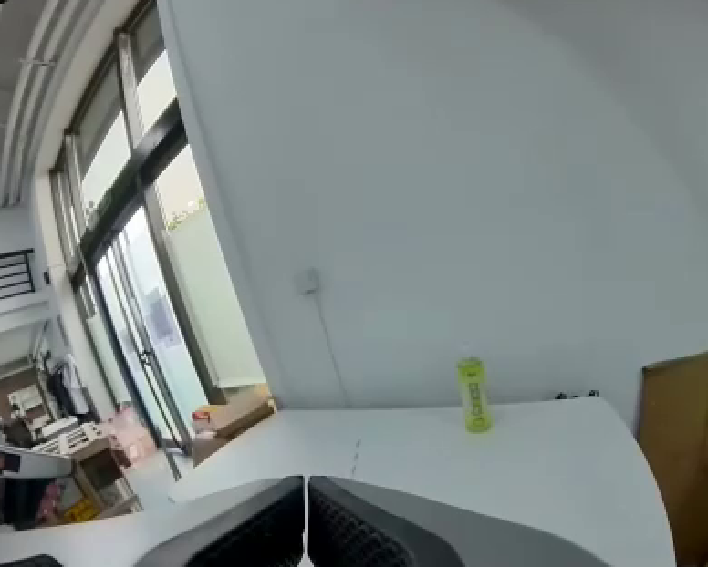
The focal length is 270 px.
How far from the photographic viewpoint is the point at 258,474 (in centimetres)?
61.7

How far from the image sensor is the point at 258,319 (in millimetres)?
1149

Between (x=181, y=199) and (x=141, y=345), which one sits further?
(x=141, y=345)

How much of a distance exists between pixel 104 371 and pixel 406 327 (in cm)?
419.8

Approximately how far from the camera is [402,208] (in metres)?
0.896

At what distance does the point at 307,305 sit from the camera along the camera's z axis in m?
1.063

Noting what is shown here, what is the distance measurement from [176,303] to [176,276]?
0.216m

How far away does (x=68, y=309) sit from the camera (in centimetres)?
261.4

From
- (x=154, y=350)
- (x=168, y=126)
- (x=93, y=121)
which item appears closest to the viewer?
(x=168, y=126)

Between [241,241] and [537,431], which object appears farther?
[241,241]

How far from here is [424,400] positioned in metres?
0.912

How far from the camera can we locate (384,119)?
88.7 centimetres

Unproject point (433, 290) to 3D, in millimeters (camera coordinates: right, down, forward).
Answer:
(253, 19, 881)

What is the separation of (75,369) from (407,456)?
165.67 inches

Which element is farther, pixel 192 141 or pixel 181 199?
pixel 181 199

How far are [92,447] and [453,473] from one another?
4.312ft

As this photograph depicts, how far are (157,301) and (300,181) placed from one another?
1.794 meters

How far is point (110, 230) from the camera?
6.859ft

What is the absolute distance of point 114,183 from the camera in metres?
1.870

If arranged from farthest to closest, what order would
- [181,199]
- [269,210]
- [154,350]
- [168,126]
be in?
[154,350] > [181,199] > [168,126] > [269,210]

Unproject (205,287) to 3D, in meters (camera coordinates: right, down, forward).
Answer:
(-1.029, -0.003, 1.748)

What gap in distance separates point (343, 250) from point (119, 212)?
93.46 inches

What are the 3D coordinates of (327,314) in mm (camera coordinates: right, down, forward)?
(-99, 116, 1034)
